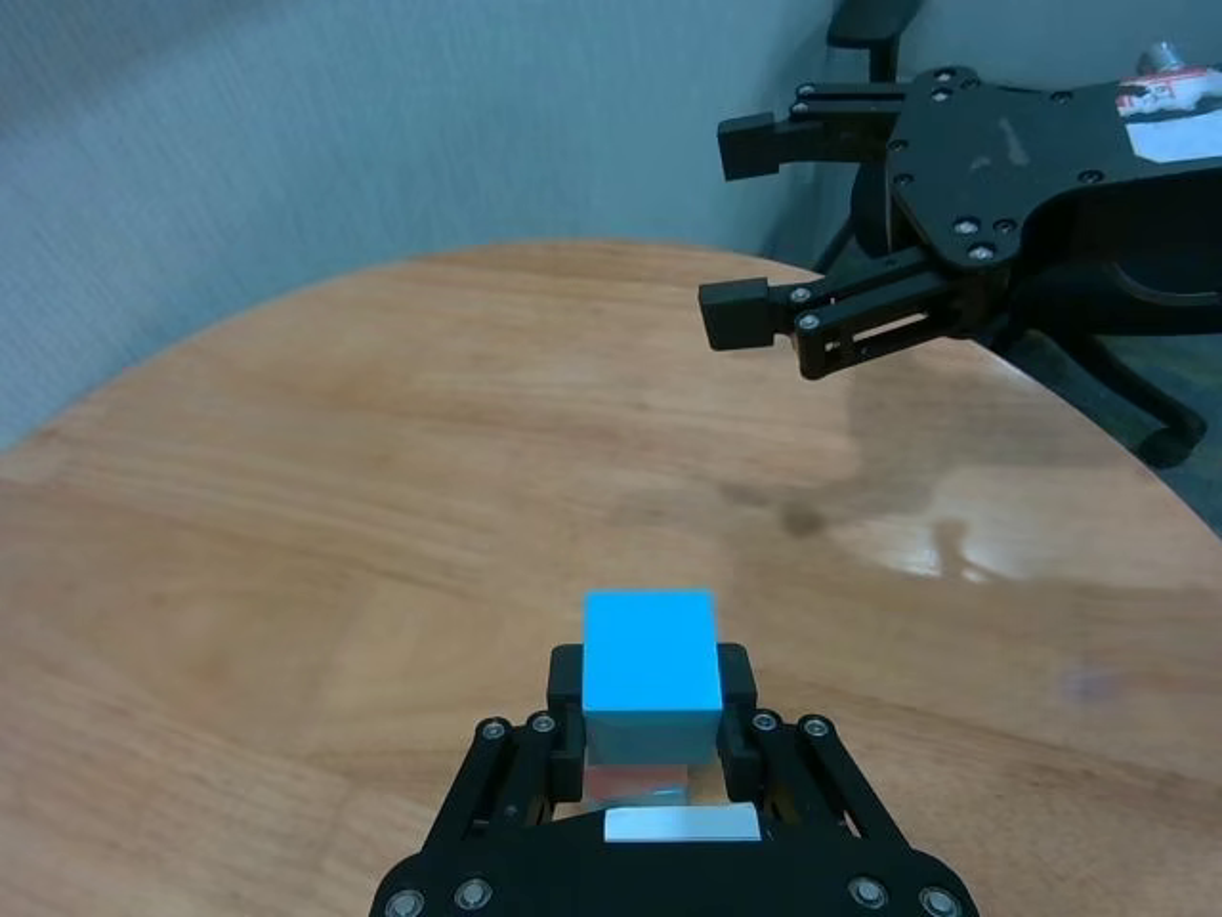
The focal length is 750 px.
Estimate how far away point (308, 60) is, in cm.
44.7
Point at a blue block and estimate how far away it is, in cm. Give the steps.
Location: (652, 679)
Endpoints: (652, 591), (652, 763)
Size in pixels = 763 - 591 = 172 px
Real size ≈ 3.8 cm
Distance = focal length × real size / size in pixels = 750 × 3.8 / 172 = 16.6 cm
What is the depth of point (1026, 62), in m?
1.035
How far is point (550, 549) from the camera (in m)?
0.304
